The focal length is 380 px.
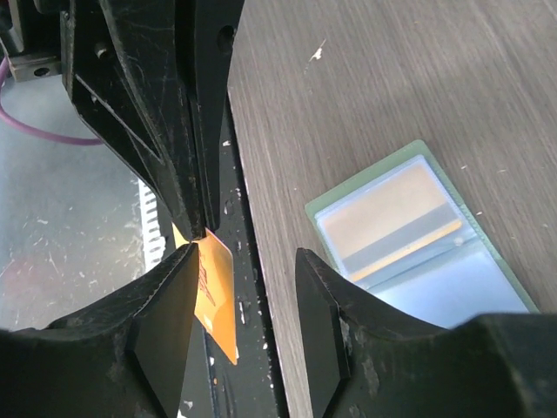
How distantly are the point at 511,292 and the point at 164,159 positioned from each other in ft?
0.728

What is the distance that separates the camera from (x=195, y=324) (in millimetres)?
346

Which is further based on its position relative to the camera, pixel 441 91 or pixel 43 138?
pixel 43 138

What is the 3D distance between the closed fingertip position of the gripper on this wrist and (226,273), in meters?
0.024

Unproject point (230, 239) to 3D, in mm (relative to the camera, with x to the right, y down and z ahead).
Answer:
(-46, 29, 351)

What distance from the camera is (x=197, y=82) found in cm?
12.5

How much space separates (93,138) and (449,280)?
1.441 feet

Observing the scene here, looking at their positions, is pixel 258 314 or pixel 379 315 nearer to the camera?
pixel 379 315

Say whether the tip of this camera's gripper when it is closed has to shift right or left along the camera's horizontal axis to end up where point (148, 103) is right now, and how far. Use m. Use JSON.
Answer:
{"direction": "left", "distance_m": 0.027}

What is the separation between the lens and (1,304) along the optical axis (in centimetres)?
49.5

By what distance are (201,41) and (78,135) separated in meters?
0.449

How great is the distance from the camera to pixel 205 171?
142 millimetres

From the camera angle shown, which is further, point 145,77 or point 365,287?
point 365,287

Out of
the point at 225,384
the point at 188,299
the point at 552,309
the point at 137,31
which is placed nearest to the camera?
the point at 137,31

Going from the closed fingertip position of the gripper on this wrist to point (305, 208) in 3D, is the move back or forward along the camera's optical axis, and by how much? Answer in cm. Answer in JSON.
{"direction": "forward", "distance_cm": 16.9}

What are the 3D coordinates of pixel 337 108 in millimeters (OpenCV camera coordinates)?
(50, -87, 331)

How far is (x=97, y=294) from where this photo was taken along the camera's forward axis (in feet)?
1.350

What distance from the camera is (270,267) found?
0.327 metres

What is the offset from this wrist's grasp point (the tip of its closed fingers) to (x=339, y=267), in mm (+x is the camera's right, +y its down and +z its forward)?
(60, 27, 141)

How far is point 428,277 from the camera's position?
26.3 centimetres

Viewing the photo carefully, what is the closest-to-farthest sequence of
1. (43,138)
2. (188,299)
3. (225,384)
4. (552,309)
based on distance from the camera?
(188,299) → (552,309) → (225,384) → (43,138)

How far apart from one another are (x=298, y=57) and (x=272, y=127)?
72mm

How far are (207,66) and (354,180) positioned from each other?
0.201 meters

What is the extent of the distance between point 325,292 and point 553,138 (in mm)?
241

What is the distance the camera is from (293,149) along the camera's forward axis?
342mm

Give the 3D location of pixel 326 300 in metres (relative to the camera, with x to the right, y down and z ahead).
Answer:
(0.011, 0.021, 0.090)

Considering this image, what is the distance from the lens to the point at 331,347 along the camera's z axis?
0.081 metres
